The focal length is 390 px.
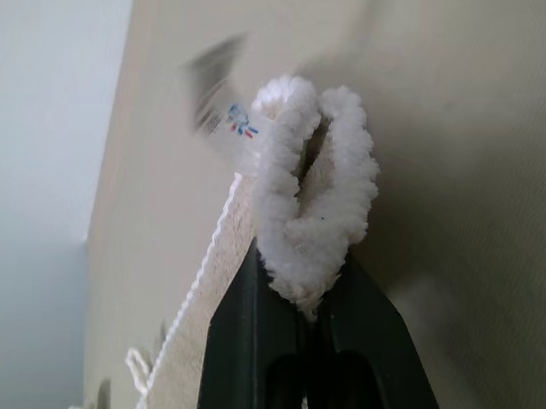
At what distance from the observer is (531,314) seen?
0.073 metres

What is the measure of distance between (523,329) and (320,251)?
0.135 feet

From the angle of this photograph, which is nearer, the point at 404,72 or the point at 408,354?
the point at 408,354

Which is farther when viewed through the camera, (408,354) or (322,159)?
(322,159)

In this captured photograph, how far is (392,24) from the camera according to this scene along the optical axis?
0.106m

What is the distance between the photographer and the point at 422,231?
91 millimetres

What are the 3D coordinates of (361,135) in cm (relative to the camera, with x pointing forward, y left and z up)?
(9.0, -2.0, 1.6)

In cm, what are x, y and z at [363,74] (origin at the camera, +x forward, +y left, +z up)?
(11.3, -2.6, 3.7)

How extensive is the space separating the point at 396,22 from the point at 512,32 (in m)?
0.032

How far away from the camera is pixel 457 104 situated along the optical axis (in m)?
0.087

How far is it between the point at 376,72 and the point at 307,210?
55 millimetres

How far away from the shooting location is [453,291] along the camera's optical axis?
0.084 m

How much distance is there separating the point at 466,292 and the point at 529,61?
0.047 meters

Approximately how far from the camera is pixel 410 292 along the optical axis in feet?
0.300

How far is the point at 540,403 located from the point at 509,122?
0.169 feet

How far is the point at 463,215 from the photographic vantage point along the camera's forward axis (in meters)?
0.084

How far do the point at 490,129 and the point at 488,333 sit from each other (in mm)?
41

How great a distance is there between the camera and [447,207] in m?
0.087

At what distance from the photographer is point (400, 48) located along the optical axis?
102mm

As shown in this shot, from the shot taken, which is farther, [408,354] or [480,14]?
[480,14]

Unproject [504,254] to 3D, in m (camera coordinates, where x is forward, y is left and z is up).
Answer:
(0.077, -0.045, -0.010)
